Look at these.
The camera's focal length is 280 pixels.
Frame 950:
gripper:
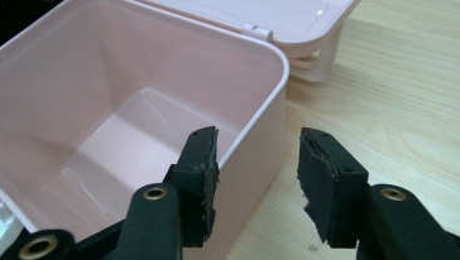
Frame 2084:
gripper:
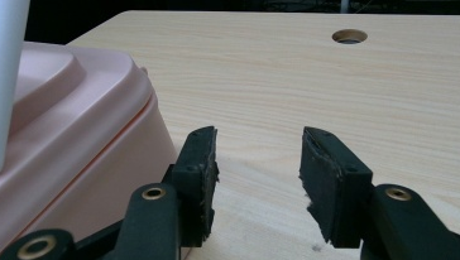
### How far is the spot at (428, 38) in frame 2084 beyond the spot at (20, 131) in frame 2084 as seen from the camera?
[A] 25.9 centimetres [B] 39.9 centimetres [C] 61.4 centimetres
[A] 25.9 centimetres

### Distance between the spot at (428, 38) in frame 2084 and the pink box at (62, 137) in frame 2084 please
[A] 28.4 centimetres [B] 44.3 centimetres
[B] 44.3 centimetres

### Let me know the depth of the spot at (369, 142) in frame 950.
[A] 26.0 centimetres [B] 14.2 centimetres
[A] 26.0 centimetres

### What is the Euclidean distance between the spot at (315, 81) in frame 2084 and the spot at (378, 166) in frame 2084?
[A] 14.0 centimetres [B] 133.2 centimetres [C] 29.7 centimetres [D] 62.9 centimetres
[A] 14.0 centimetres

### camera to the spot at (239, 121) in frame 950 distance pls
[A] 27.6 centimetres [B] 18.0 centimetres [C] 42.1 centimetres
[A] 27.6 centimetres

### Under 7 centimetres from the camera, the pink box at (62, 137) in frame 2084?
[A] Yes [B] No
[B] No

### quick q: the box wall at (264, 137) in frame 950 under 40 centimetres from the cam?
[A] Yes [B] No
[A] Yes

